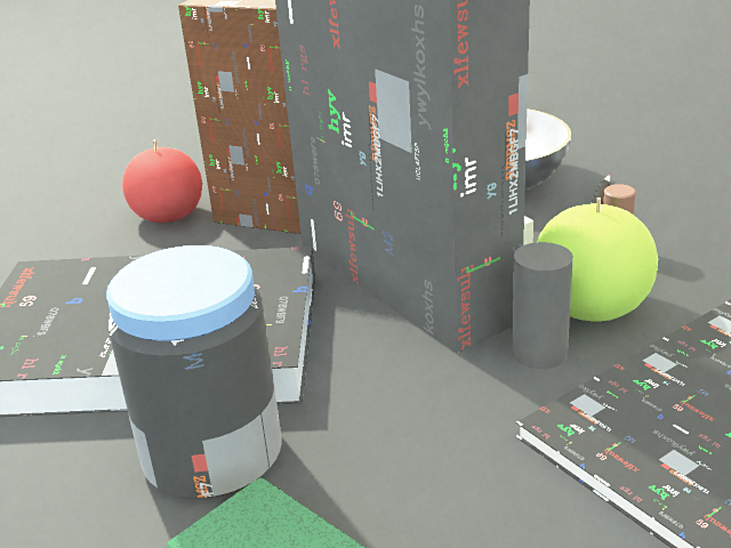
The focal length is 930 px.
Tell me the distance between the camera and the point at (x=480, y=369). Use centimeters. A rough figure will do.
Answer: approx. 60cm
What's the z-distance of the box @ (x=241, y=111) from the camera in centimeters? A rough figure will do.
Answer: approx. 74cm
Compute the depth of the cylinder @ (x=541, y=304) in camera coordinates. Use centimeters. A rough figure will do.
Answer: approx. 57cm
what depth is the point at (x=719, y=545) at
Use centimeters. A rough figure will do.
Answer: approx. 45cm
